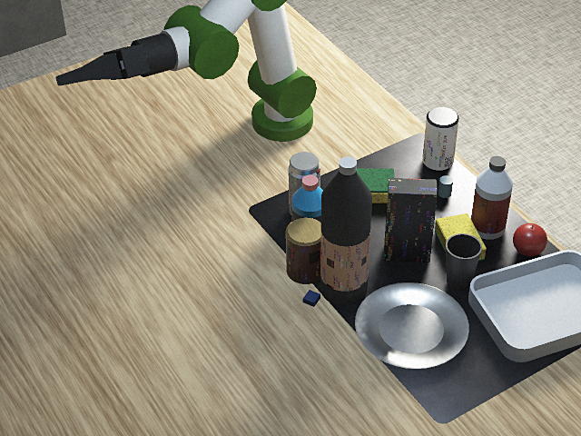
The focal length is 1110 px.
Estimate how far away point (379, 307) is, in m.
2.030
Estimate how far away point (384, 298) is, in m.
2.043
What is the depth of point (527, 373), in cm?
192.8
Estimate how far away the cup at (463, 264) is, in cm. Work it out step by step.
True size ≈ 10.6 cm
Opposite edges: (463, 233), (463, 290)
Apparent size = 290 − 233 = 57 px
Depth = focal length × true size ÷ apparent size = 1110 × 10.6 ÷ 57 = 206.4 cm
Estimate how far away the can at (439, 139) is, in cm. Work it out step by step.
True size ≈ 13.3 cm
Opposite edges: (437, 170), (443, 107)
Apparent size = √((443 − 437)² + (170 − 107)²) = 63 px
Depth = focal length × true size ÷ apparent size = 1110 × 13.3 ÷ 63 = 234.3 cm
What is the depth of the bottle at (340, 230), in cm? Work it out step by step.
True size ≈ 8.4 cm
Opposite edges: (321, 230), (370, 231)
Apparent size = √((370 − 321)² + (231 − 230)²) = 49 px
Depth = focal length × true size ÷ apparent size = 1110 × 8.4 ÷ 49 = 190.3 cm
